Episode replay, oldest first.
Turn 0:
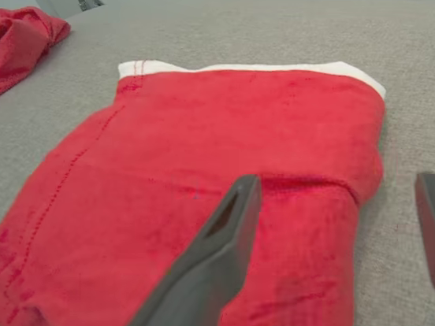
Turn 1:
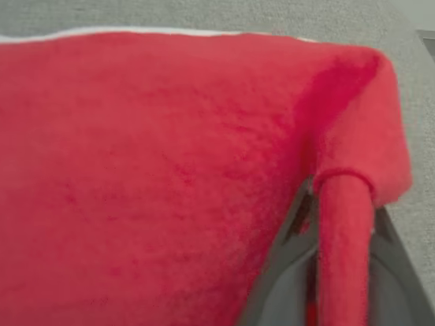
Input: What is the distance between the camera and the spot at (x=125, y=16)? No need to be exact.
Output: The depth of the spot at (x=125, y=16) is 201mm.
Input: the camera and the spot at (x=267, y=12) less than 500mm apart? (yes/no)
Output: Yes
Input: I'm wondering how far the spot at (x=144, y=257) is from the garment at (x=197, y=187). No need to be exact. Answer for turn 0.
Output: As the crow flies, the garment at (x=197, y=187) to the spot at (x=144, y=257) is 33mm.
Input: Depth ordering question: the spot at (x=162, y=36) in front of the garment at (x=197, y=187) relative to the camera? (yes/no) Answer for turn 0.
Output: No
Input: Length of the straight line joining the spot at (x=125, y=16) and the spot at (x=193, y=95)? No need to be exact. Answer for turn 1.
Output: A string stretched from the spot at (x=125, y=16) to the spot at (x=193, y=95) would measure 82mm.
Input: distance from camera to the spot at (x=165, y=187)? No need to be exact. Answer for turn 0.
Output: The spot at (x=165, y=187) lies at roughly 178mm from the camera.
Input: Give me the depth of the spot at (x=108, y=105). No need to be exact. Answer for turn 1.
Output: Along the camera's viewing axis, the spot at (x=108, y=105) is 142mm out.
